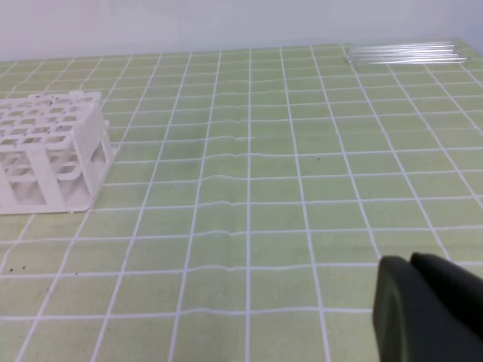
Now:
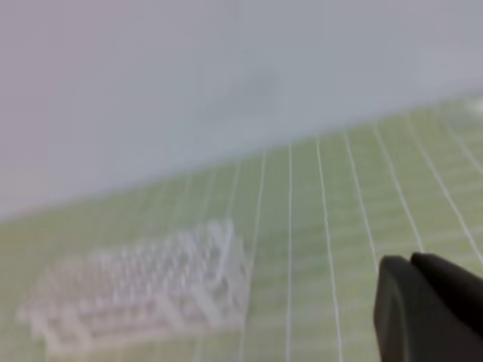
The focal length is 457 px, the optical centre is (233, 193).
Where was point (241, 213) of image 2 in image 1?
[117, 105]
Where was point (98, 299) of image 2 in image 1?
out of view
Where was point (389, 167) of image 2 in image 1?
[284, 89]
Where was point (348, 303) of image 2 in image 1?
[210, 201]
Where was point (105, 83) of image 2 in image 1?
out of view
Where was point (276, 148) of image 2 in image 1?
[174, 54]
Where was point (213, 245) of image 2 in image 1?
[70, 113]
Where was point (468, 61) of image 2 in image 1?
[383, 8]
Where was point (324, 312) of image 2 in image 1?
[182, 206]
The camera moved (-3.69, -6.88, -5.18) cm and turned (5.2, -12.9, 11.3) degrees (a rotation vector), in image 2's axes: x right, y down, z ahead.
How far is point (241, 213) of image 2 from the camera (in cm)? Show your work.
In image 1: (117, 105)
Lens distortion: small
Corrected for the turn = (117, 105) rotated by (-5.2, 12.9, -11.3) degrees = (212, 163)
Parallax in y = 163 - 213 = -50 px
Pixels from centre = 163 - 193 = -30 px
Depth = (focal length · move down - pixels from centre · move ahead) / parallax = (457 · (-6.88) - (-30) · (-5.18)) / (-50) = (-3144.16 - 155.4) / (-50) = -3299.56 / (-50) = 66.0 cm
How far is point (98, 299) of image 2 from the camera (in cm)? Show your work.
In image 1: out of view, so can't triangulate
Estimated depth ≈ 48.6 cm
